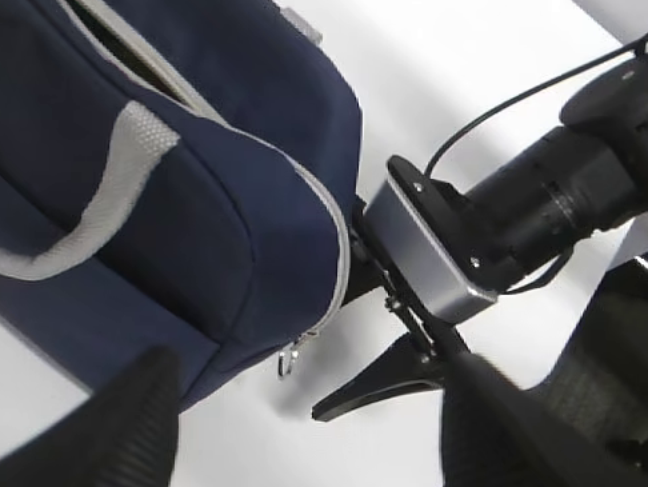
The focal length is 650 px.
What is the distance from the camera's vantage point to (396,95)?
0.535 metres

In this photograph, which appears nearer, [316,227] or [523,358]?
[316,227]

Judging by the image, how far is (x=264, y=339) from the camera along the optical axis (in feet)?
0.837

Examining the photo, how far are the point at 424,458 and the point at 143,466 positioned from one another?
0.350 m

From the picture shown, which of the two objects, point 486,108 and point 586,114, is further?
point 486,108

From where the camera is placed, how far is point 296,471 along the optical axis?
0.400 meters

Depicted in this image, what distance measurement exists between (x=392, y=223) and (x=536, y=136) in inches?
12.27

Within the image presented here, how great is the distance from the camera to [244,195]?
204 mm

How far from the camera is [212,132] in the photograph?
0.658 ft

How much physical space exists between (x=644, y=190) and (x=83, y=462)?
287 mm

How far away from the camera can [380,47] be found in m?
0.551

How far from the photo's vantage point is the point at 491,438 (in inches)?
4.17

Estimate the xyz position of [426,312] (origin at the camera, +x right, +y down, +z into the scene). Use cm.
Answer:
(4.8, 3.3, 31.0)

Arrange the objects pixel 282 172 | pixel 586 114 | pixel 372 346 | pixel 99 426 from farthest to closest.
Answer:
pixel 372 346, pixel 586 114, pixel 282 172, pixel 99 426

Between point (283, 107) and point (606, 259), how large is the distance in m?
0.405

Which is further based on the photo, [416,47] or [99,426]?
[416,47]

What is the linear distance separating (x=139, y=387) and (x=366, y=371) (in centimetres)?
25.3

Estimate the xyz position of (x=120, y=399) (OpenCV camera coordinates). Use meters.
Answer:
(-0.030, 0.023, 0.096)

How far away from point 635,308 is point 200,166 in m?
1.388

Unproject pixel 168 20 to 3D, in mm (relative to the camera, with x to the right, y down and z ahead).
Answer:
(-51, -74, 217)

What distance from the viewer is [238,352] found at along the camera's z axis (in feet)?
0.854

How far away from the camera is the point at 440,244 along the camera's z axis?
29.8cm

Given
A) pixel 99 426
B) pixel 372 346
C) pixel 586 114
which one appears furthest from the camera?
pixel 372 346
